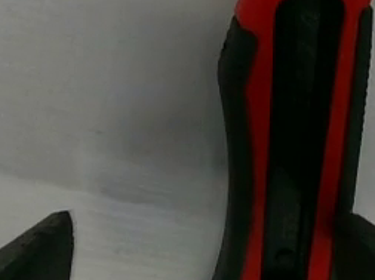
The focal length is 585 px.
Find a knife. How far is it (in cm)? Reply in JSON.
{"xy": [291, 162], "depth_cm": 13.9}
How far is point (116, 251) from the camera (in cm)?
17.5
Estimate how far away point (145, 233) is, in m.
0.172
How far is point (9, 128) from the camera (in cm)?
14.9
